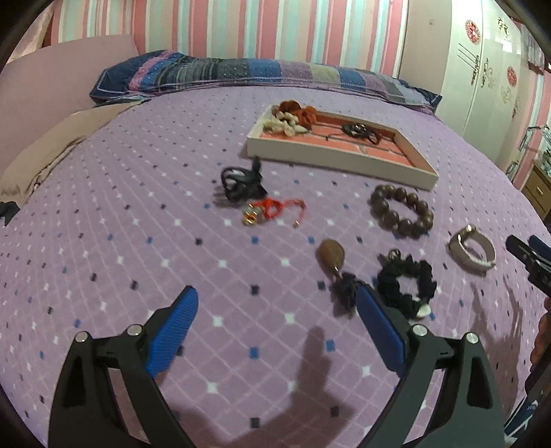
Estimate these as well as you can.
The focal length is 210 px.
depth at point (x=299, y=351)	12.8 centimetres.
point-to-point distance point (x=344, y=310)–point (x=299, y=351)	4.9 centimetres.
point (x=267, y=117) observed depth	41.9 centimetres.
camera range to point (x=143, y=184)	25.3 centimetres.
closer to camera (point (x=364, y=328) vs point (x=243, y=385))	Point (x=243, y=385).
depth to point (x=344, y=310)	15.1 centimetres.
